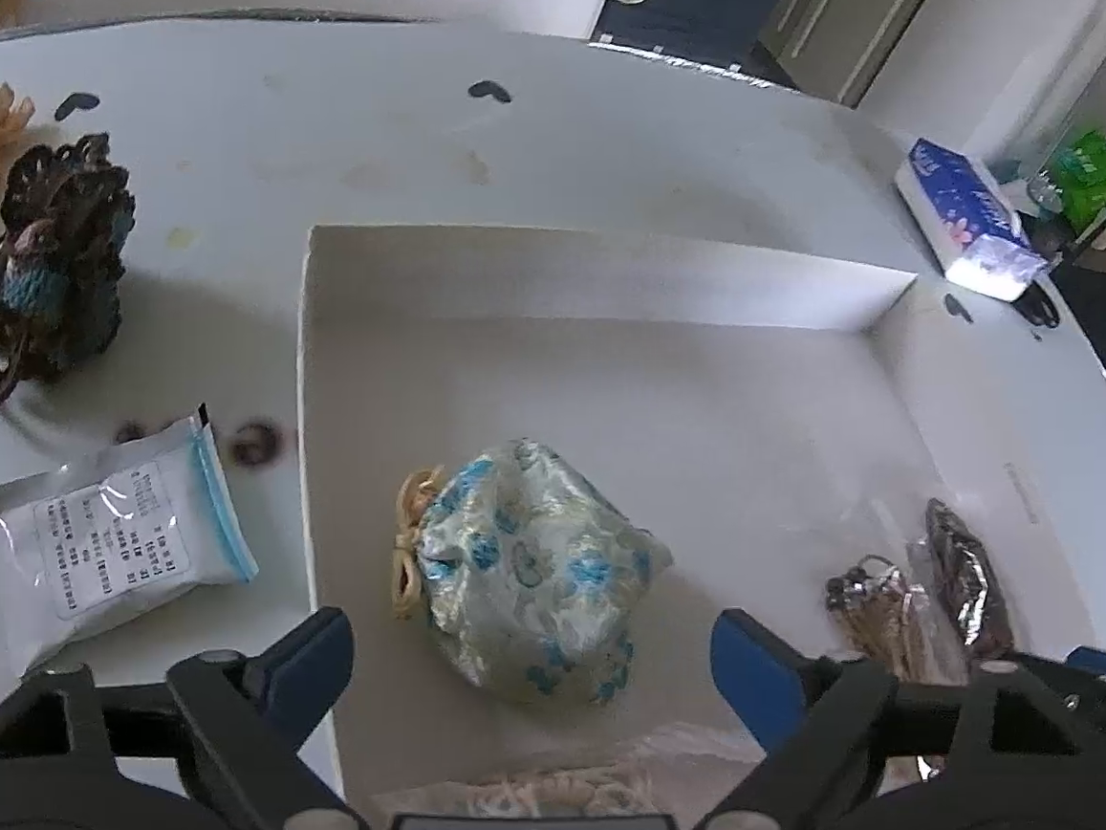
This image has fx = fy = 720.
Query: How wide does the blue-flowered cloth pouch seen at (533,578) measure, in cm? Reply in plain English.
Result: A gripper closing on the blue-flowered cloth pouch seen at (533,578) needs an opening of about 9.2 cm.
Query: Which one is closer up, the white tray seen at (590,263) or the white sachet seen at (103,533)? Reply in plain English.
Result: Between the white tray seen at (590,263) and the white sachet seen at (103,533), the lens is nearest to the white sachet.
